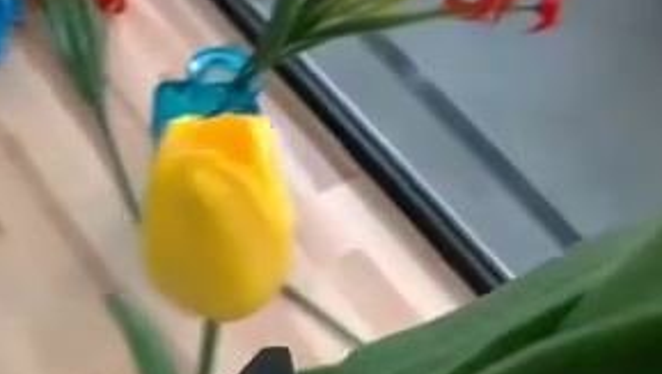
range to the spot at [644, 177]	214.2 cm
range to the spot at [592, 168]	210.2 cm
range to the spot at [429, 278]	56.1 cm
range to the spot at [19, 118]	54.4 cm
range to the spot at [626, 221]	200.7 cm
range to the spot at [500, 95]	219.9 cm
